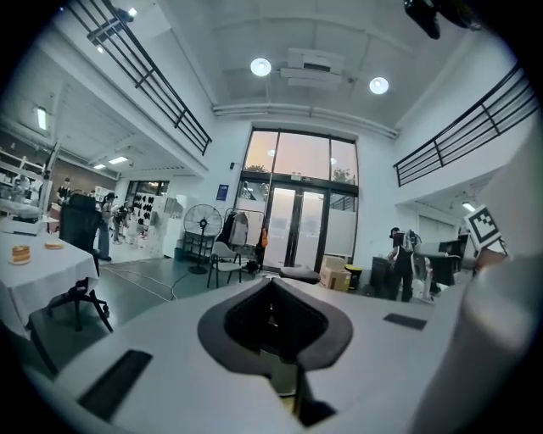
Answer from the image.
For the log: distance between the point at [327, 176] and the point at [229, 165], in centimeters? about 288.5 centimeters
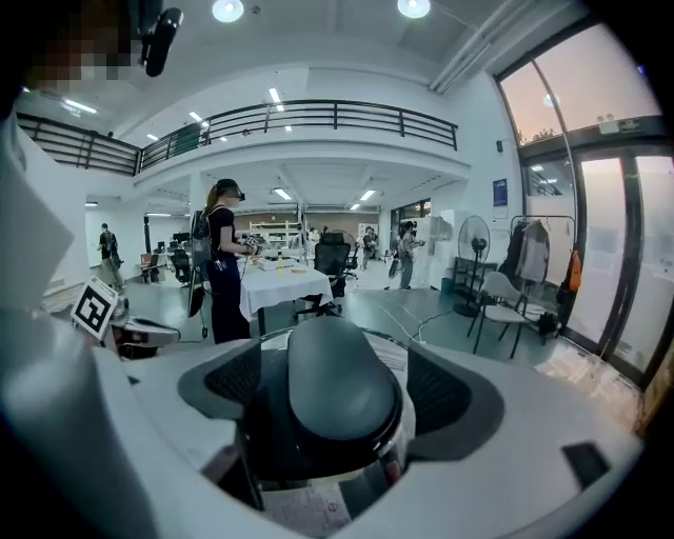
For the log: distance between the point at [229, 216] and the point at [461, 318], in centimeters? about 297.1 centimeters
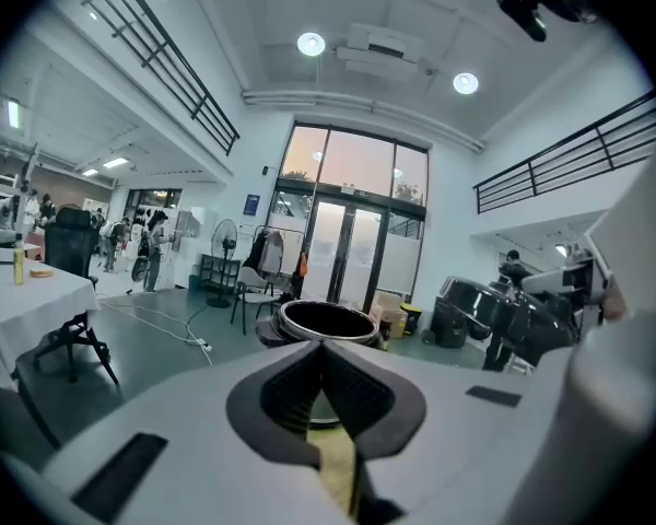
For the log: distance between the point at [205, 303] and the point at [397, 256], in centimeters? about 391.7 centimeters
